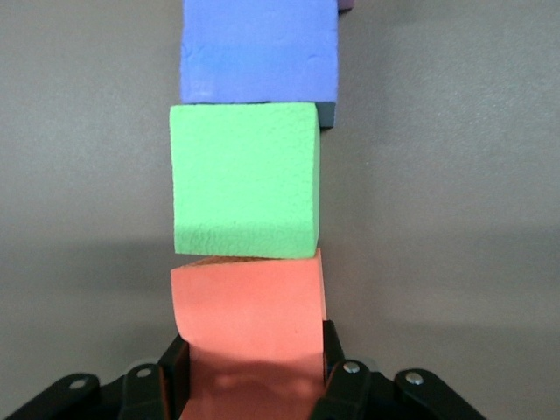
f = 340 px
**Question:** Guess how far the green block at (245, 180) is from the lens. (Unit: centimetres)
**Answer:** about 12.7 centimetres

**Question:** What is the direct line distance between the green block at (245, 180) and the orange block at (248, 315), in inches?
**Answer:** about 2.1 inches

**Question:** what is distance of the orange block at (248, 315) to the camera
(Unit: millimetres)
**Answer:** about 132 millimetres

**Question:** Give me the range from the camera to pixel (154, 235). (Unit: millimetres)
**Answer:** about 202 millimetres

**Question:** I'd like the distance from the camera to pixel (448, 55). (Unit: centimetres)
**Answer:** about 17.0 centimetres

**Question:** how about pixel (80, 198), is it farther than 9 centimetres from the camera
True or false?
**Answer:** true

